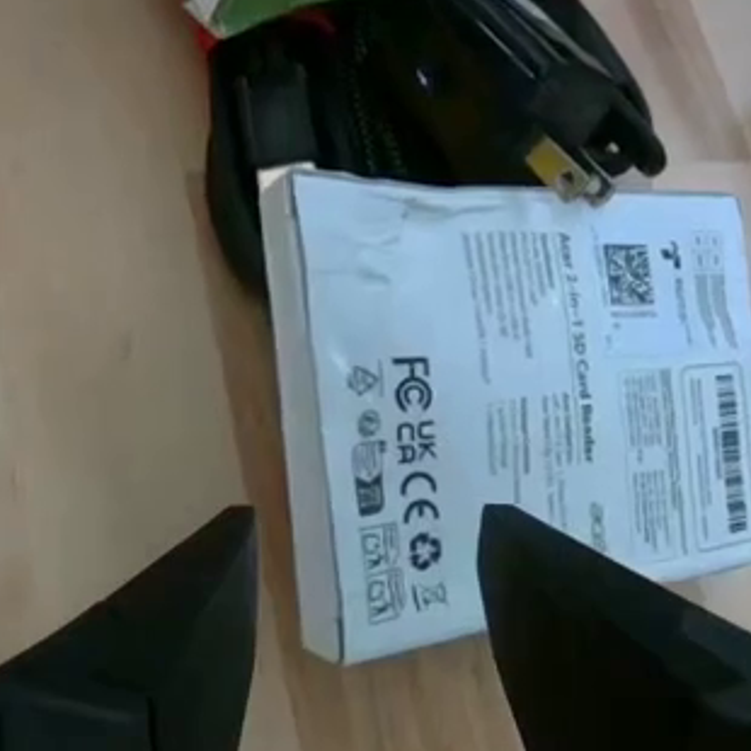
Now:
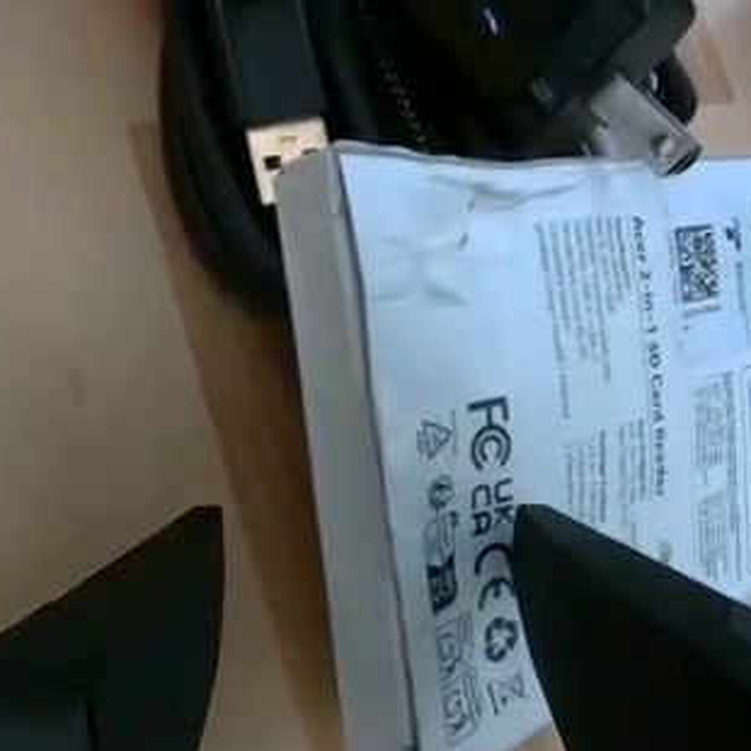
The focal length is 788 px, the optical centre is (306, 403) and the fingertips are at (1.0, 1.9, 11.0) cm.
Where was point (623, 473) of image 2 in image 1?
[548, 436]
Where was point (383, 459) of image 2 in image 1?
[318, 389]
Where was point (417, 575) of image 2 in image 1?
[346, 482]
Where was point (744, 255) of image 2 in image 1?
[686, 273]
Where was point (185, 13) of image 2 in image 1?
[222, 91]
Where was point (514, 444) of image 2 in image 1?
[435, 395]
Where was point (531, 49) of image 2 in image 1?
[474, 108]
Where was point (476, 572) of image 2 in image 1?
[401, 492]
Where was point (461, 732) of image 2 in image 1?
[383, 615]
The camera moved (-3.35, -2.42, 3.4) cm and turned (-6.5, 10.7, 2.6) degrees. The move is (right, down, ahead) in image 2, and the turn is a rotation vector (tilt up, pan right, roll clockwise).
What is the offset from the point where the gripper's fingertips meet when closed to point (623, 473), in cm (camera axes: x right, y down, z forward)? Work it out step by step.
Same point in image 1: (548, 436)
Lens distortion: small
Without the rotation = (548, 436) rotated by (6.5, -10.7, -2.6) degrees = (393, 339)
Shift in x = 393 - 623 = -230 px
Pixels from centre = 393 - 306 = 87 px
Depth = (focal length * move right - pixels from centre * move ahead) / shift = (788 * (-3.35) - 87 * 3.4) / (-230) = (-2639.8 - 295.8) / (-230) = -2935.6 / (-230) = 12.8 cm
Right of the camera = (x - centre x) * depth / focal length = (623 - 306) * 12.8 / 788 = 5.1 cm
Down from the camera = (y - centre y) * depth / focal length = (473 - 403) * 12.8 / 788 = 1.1 cm
Offset = (right, down, depth) - fingertips = (5.1, 1.1, 12.8) - (1.0, 1.9, 11.0) = (4.1, -0.8, 1.8) cm
Is that point where the fingertips would close? no
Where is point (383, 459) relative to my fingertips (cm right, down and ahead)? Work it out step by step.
Same point in image 1: (318, 389)
Lens distortion: small
Without the rotation = (318, 389) rotated by (6.5, -10.7, -2.6) degrees = (166, 301)
Shift in x = 166 - 383 = -217 px
Pixels from centre = 166 - 306 = -140 px
Depth = (focal length * move right - pixels from centre * move ahead) / shift = (788 * (-3.35) - (-140) * 3.4) / (-217) = (-2639.8 - (-476)) / (-217) = -2163.8 / (-217) = 10.0 cm
Right of the camera = (x - centre x) * depth / focal length = (383 - 306) * 10.0 / 788 = 1.0 cm
Down from the camera = (y - centre y) * depth / focal length = (459 - 403) * 10.0 / 788 = 0.7 cm
Offset = (right, down, depth) - fingertips = (1.0, 0.7, 10.0) - (1.0, 1.9, 11.0) = (0.0, -1.2, -1.0) cm
Is that point where the fingertips would close? maybe
